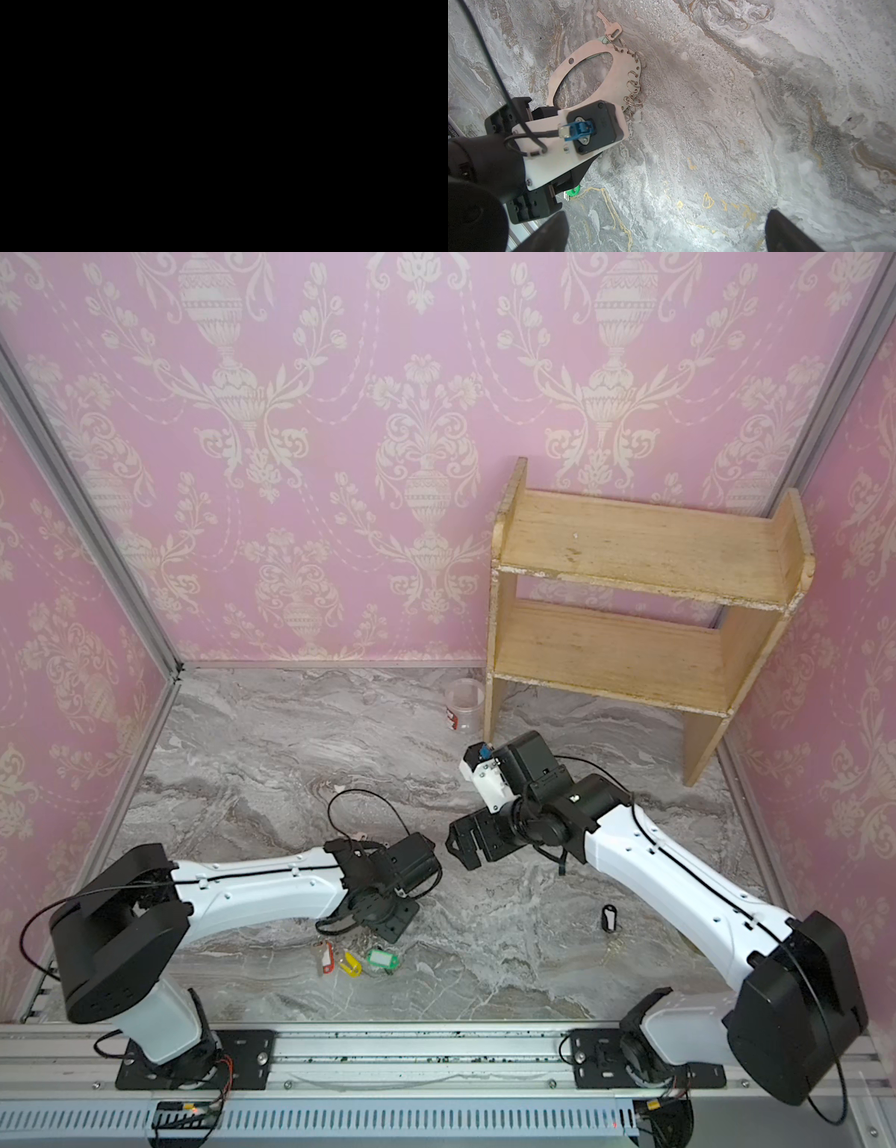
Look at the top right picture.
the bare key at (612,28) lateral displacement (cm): left by 7
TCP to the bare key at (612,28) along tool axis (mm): 246
